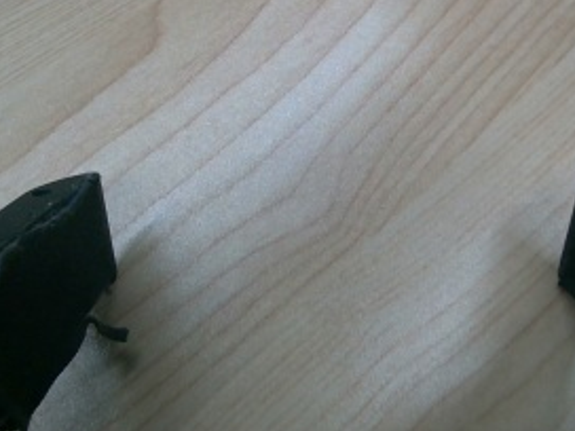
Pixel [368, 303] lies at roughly 9.3 cm from the camera.
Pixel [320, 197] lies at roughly 10.1 cm from the camera.
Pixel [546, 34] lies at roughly 11.6 cm from the camera.
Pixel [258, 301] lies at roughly 9.4 cm from the camera.
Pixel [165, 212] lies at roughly 10.1 cm from the camera.
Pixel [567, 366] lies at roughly 8.7 cm from the camera.
